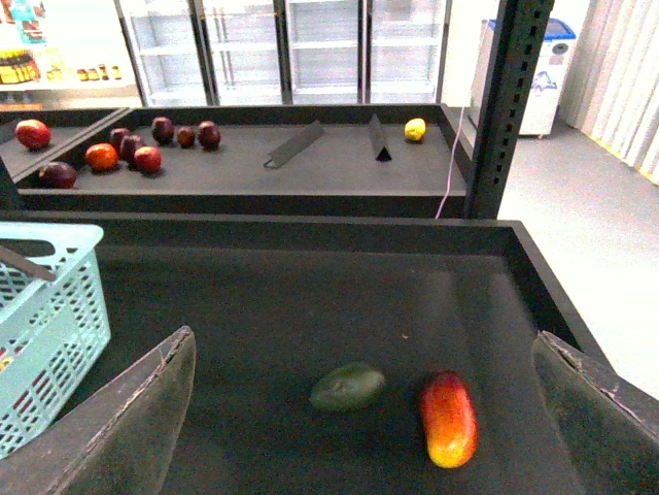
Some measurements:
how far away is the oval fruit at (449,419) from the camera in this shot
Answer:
About 45.8 cm from the camera.
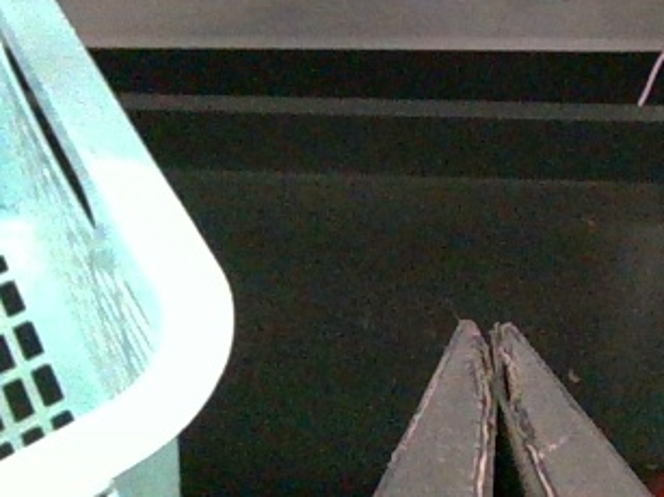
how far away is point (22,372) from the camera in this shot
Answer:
About 41.2 cm from the camera.
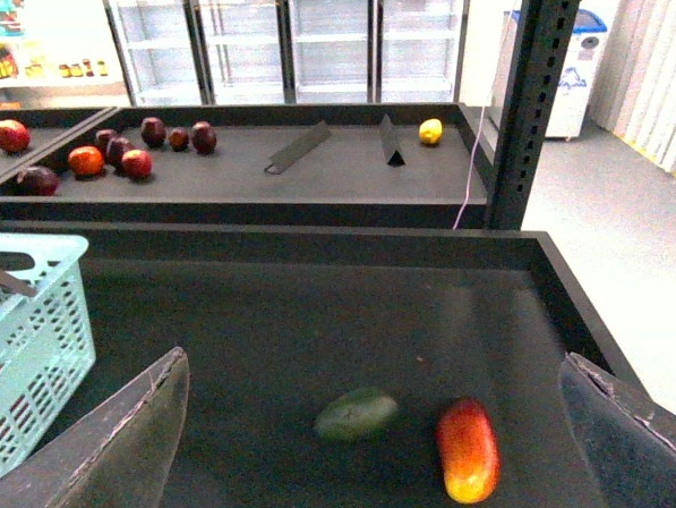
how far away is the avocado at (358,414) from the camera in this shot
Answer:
About 50.3 cm from the camera.
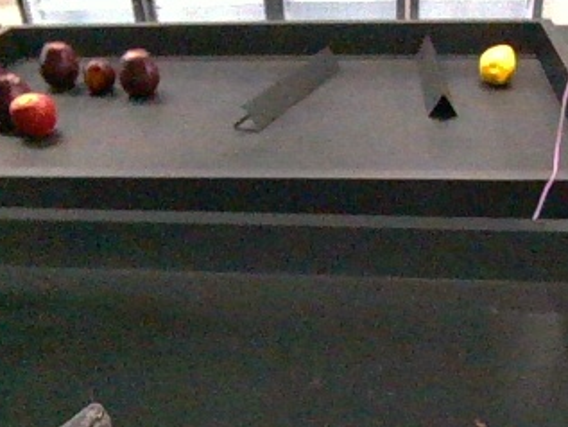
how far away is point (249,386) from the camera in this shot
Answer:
About 67.5 cm from the camera.
